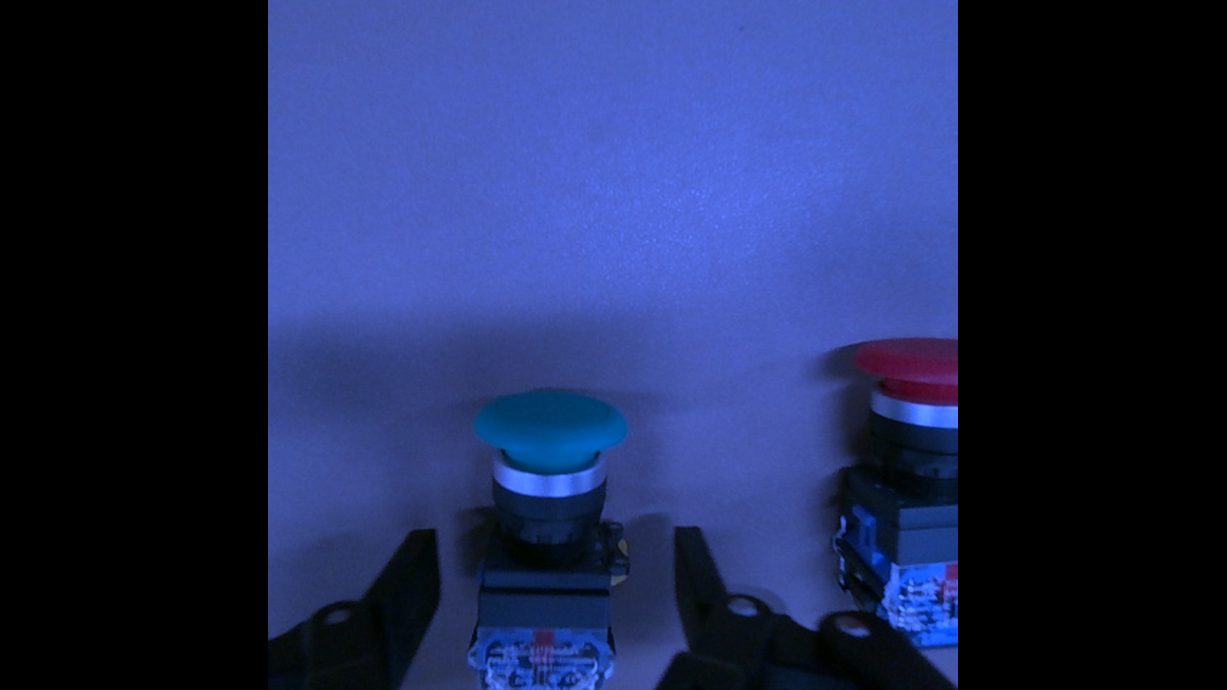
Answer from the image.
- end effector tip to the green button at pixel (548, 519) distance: 3.8 cm
